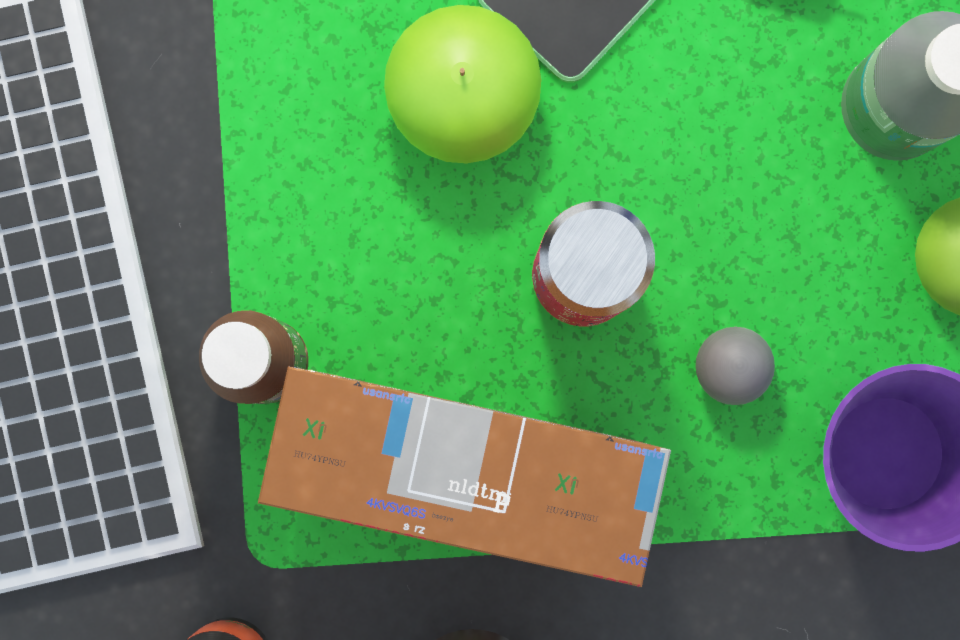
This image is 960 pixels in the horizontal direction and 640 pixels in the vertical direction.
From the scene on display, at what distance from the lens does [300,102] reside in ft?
3.655

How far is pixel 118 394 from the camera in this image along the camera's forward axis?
3.593ft

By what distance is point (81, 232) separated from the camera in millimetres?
1095

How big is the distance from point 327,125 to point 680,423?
239mm

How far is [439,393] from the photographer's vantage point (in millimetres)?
1108

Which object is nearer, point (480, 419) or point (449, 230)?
point (480, 419)

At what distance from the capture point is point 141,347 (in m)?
1.096

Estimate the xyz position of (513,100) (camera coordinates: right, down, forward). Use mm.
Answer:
(16, -107, 1051)

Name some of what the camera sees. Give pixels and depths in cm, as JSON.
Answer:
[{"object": "box", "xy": [464, 476], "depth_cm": 89.5}, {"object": "bottle", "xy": [250, 357], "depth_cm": 96.9}]

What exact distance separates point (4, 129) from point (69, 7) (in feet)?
0.233

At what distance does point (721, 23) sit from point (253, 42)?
0.797 feet

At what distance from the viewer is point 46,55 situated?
1099 millimetres

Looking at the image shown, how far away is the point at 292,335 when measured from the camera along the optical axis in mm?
1047

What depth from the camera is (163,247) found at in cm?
111.2

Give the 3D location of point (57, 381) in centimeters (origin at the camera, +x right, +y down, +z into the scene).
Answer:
(-21.5, 3.1, 109.3)

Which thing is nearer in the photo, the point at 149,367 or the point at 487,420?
the point at 487,420

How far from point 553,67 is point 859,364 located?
0.721 feet

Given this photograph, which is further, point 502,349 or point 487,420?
point 502,349
